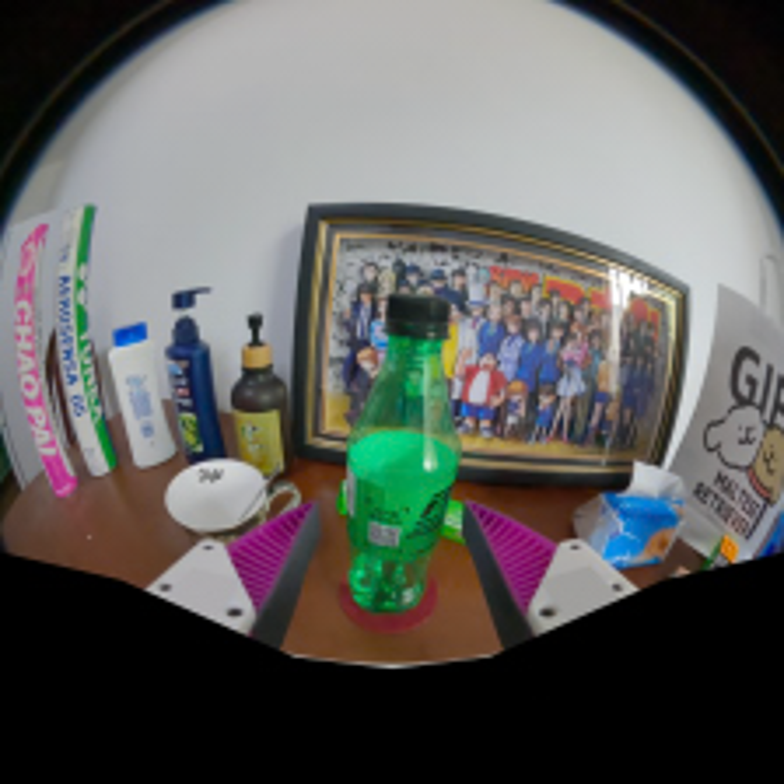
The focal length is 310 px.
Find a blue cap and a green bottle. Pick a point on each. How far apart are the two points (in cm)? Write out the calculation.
Blue cap: pixel (134, 334), depth ~ 28.8 cm
Green bottle: pixel (404, 446), depth ~ 14.7 cm
Gap across the image ~ 36.2 cm
Depth gap = 28.8 - 14.7 = 14.1 cm
Distance = sqrt(gap across the image**2 + depth gap**2) = sqrt(36.2**2 + 14.1**2) = 38.8 cm
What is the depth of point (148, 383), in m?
0.32
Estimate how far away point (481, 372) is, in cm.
38.0
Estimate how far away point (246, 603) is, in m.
0.07
